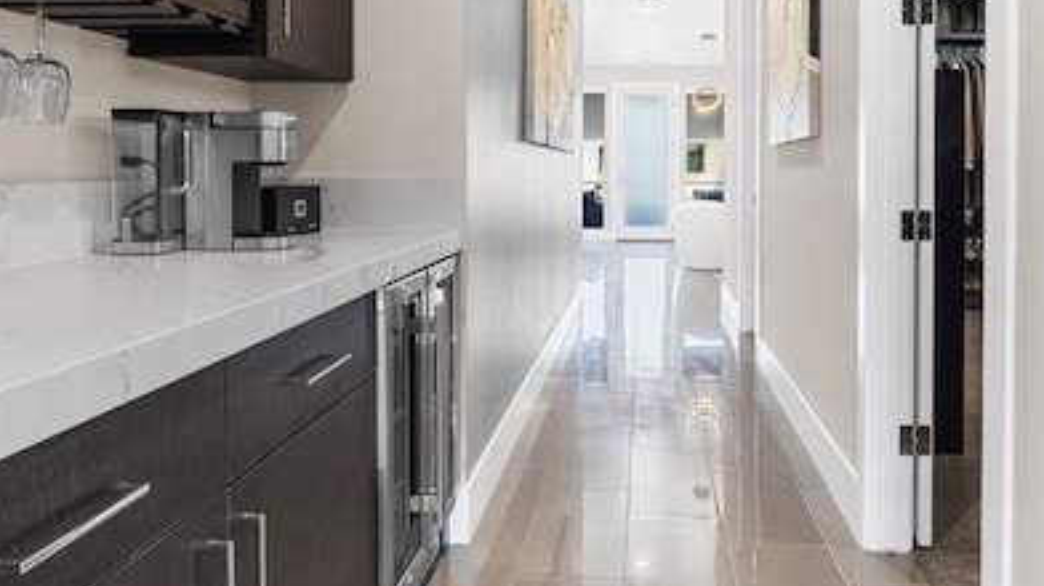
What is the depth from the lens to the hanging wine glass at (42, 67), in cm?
149.6
